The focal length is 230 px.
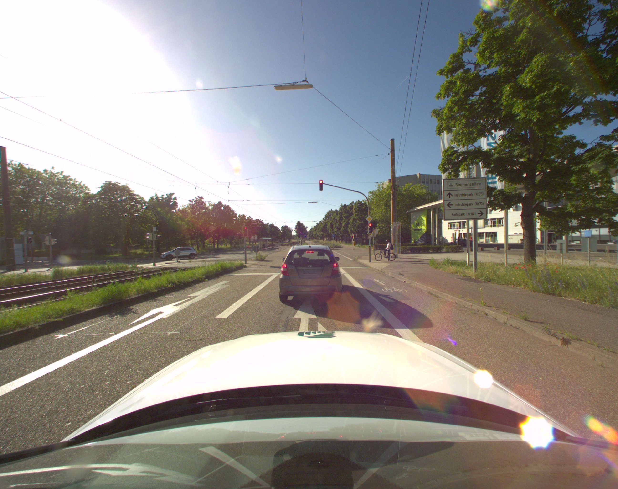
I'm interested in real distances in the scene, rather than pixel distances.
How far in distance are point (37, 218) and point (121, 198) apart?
566 inches

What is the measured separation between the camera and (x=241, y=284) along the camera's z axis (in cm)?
874

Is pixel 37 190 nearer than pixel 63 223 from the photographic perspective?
Yes

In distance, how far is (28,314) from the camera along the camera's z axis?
443 centimetres

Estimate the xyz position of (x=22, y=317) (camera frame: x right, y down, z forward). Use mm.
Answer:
(-5318, 1343, 4226)

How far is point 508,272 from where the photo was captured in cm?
837

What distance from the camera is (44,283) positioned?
427 inches

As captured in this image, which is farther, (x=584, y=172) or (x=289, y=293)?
(x=584, y=172)

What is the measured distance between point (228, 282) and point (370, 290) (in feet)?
18.7

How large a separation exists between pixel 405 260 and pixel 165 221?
43174mm

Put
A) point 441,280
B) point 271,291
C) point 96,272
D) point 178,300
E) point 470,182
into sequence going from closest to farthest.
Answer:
point 178,300
point 271,291
point 441,280
point 470,182
point 96,272

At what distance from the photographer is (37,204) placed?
129 feet

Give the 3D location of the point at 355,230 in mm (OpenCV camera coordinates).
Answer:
(9913, -2980, 54559)

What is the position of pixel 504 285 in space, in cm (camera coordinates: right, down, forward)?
(635, 138, 770)

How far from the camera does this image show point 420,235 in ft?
163

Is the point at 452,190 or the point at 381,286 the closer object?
the point at 381,286

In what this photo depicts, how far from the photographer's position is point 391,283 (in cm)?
897

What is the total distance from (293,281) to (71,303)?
495cm

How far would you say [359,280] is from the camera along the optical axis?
31.3 feet

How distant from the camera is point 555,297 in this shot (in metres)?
5.89

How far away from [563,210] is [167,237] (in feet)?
169

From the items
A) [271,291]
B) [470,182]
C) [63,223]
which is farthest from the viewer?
[63,223]

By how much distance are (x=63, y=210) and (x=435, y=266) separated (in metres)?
62.1
